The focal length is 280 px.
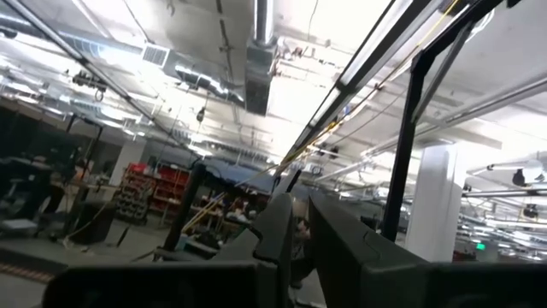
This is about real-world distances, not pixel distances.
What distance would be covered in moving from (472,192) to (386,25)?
4706mm

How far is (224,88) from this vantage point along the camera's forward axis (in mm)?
3951

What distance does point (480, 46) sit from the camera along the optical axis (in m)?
2.450

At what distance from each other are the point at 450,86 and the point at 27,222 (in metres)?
5.457

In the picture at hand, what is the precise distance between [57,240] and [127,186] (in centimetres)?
175.3

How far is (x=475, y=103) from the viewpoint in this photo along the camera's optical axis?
10.117ft

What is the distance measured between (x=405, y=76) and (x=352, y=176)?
279.9 centimetres

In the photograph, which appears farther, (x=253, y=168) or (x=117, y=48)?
(x=253, y=168)

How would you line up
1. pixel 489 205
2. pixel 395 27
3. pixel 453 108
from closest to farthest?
pixel 395 27
pixel 453 108
pixel 489 205

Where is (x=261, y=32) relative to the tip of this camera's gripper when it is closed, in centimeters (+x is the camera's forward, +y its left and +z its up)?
(252.7, 15.1, 120.6)

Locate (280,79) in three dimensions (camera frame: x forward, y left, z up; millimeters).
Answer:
(3765, -66, 1049)

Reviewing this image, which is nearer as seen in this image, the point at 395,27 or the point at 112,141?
the point at 395,27

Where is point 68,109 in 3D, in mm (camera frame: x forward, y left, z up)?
(5500, 4159, 950)

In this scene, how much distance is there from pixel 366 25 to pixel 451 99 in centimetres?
151.5

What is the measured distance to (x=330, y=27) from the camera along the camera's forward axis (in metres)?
2.684

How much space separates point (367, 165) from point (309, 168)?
3.762ft

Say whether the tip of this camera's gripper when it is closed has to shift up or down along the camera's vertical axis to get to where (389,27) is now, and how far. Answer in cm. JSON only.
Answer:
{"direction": "up", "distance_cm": 76.2}

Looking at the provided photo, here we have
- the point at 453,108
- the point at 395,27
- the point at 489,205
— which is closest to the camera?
the point at 395,27

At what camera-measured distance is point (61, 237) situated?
3.650m

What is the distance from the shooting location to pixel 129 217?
17.025 ft

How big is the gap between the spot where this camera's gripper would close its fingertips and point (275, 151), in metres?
5.719

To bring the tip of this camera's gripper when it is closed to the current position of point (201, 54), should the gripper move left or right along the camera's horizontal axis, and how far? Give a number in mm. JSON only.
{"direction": "left", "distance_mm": 998}

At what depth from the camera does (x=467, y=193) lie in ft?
16.511

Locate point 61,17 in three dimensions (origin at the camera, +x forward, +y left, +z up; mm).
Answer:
(3607, 2818, 1828)

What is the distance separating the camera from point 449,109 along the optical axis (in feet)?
11.039

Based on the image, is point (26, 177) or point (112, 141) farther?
point (112, 141)

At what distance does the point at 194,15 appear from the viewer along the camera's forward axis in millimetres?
3001
